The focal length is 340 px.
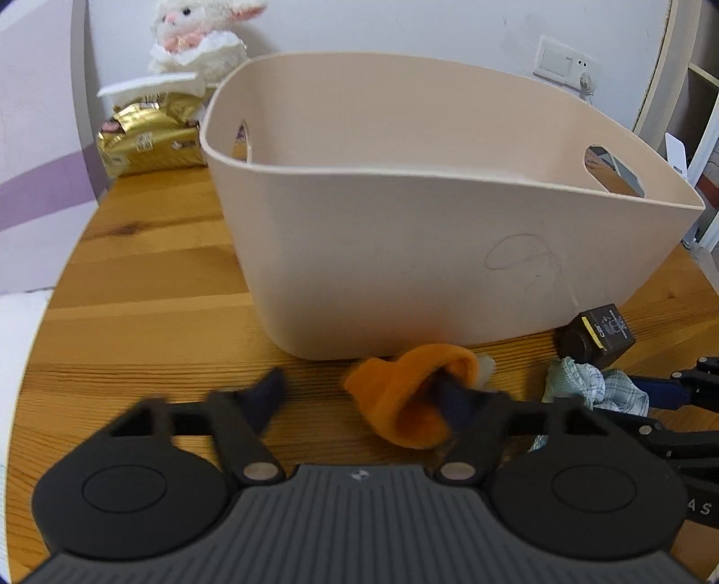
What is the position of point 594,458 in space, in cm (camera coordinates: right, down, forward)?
(5.1, 3.6, 5.3)

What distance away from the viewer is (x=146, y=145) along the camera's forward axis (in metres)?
0.269

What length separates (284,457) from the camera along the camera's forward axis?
141 mm

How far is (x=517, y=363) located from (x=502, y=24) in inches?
22.68

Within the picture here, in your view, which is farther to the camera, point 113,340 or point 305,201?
point 113,340

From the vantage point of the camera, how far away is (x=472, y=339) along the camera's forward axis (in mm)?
165

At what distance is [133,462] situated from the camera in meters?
0.052

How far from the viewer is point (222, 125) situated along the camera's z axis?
122mm

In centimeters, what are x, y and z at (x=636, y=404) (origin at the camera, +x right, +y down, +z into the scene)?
(15.2, 6.2, 12.9)

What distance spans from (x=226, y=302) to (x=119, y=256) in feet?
0.381

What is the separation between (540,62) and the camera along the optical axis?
46.1 centimetres

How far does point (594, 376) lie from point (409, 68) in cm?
25.2

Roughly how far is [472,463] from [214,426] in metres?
0.064

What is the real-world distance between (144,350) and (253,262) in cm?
11.8

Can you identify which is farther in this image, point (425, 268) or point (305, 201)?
point (425, 268)

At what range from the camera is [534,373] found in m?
0.177

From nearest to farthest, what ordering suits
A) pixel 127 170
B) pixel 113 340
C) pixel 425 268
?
1. pixel 425 268
2. pixel 113 340
3. pixel 127 170

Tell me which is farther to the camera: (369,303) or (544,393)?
(544,393)

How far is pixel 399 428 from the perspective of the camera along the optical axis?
131mm

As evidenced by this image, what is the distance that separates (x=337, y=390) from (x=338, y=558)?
0.423ft

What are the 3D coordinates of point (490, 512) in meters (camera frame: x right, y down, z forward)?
(0.023, 0.039, 0.046)

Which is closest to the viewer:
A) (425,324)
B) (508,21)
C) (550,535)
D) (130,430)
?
(550,535)

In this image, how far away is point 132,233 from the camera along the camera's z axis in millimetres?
234
